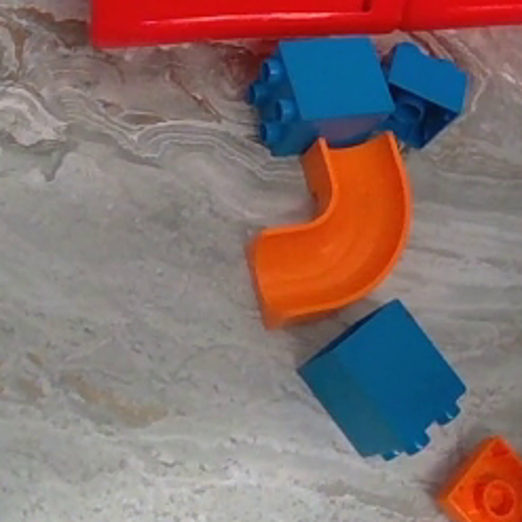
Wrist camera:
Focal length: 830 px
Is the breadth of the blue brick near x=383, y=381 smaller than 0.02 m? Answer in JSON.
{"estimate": false}
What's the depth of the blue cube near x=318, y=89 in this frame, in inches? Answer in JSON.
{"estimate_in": 11.6}
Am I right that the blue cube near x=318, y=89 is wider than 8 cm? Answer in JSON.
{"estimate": false}
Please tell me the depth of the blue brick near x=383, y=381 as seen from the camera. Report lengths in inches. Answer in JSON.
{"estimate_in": 10.5}
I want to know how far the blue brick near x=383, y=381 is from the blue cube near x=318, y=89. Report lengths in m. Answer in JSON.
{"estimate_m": 0.105}
